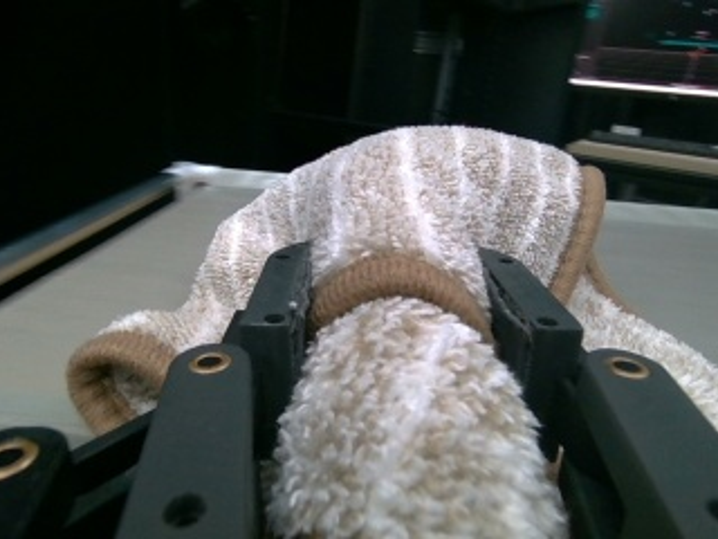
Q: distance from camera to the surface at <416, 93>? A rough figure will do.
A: Approximately 1952 mm
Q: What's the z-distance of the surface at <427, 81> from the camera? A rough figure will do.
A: Approximately 1953 mm
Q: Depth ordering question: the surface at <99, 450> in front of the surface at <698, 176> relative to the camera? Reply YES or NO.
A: YES
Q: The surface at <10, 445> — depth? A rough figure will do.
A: Approximately 60 mm
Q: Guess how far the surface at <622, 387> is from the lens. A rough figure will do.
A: Approximately 68 mm
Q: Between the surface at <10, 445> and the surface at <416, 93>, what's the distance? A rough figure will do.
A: Approximately 2045 mm
